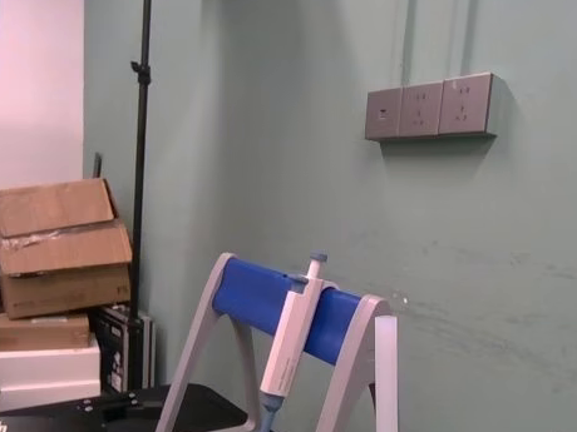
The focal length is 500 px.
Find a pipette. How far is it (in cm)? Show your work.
Pixel: (304, 294)
Edge pixels: (265, 368), (293, 378)
Span in the image = sqrt((293 - 265)**2 + (378 - 368)**2) = 30 px
True span ~ 3.0 cm
Depth = focal length * true span / span in the image = 500 * 3.0 / 30 = 50.0 cm
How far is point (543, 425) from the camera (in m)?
0.72
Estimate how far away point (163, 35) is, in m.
1.62
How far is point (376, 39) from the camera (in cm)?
93.4
